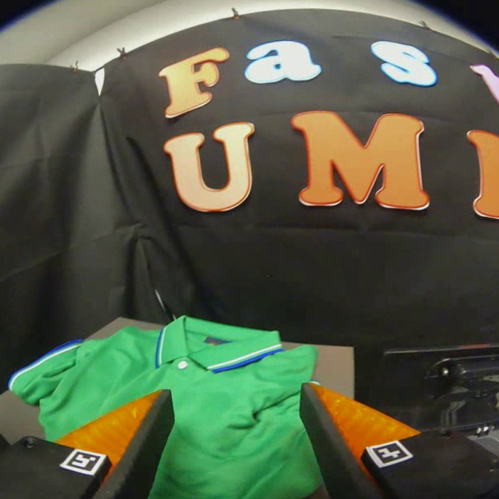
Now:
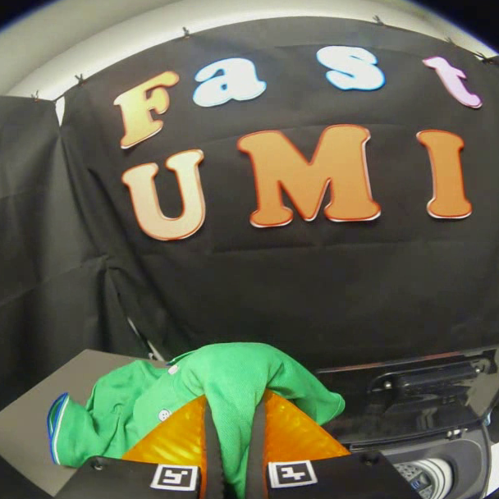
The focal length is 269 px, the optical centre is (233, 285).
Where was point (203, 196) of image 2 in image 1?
[250, 169]
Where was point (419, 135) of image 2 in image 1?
[470, 134]
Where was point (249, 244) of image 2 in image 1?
[293, 222]
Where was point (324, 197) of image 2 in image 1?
[376, 182]
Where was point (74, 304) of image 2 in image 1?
[101, 272]
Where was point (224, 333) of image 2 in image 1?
[254, 312]
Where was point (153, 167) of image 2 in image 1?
[199, 137]
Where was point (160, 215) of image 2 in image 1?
[202, 185]
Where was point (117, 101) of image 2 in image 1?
[163, 72]
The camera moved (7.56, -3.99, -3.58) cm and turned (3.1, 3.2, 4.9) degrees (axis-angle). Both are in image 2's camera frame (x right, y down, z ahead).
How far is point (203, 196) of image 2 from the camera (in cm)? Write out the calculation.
Same point in image 1: (250, 169)
Lens distortion: too large to triangulate
Depth by eye ≈ 81.7 cm
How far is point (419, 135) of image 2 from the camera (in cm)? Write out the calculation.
Same point in image 1: (470, 134)
Lens distortion: too large to triangulate
Depth by eye ≈ 51.6 cm
